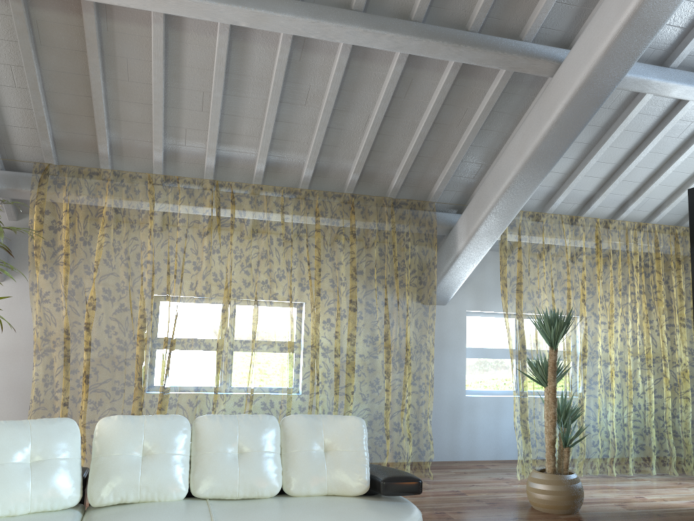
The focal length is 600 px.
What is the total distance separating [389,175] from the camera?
5.57 meters

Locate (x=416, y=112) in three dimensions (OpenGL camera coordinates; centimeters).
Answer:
(57, 122, -494)

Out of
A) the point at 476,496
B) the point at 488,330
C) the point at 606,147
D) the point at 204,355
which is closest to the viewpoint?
the point at 476,496

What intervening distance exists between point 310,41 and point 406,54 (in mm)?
698

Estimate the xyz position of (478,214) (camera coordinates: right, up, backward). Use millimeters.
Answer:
(1169, 408, -5359)

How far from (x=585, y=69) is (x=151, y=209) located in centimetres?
1282

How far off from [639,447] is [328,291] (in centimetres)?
704

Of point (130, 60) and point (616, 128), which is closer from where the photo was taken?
point (130, 60)

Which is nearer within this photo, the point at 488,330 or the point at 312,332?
the point at 488,330

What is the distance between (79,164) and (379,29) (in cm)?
282

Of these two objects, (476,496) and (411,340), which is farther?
(411,340)

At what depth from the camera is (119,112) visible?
4.67 m

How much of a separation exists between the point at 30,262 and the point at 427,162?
835 centimetres

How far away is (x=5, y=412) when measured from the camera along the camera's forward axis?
5342mm

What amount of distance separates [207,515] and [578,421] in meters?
14.7

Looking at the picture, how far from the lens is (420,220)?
11.5 metres

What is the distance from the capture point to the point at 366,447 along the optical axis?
3.34 meters

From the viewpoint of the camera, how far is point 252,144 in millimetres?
5087

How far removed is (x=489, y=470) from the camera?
5970mm

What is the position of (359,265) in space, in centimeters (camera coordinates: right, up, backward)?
(24, -10, -1140)

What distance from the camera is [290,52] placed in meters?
4.35

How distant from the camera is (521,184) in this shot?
16.2ft

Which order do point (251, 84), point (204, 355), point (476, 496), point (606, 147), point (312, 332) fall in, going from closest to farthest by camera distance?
point (251, 84)
point (476, 496)
point (606, 147)
point (204, 355)
point (312, 332)
